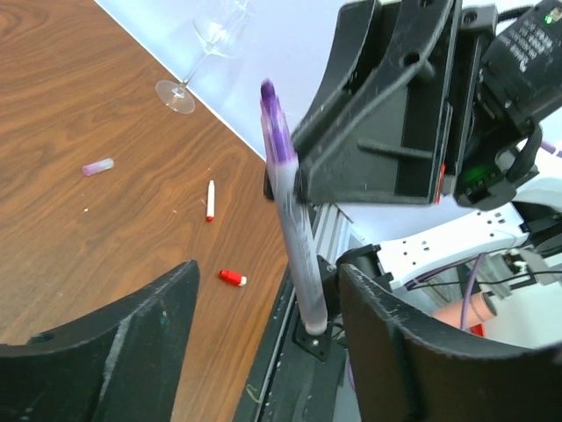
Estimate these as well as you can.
- What's the distance from the claw tips to the red-tipped pen? Use inches. A rough figure will do.
= 17
- Robot, is the pale lilac cap under 10 inches from your finger tips? True or false?
= false
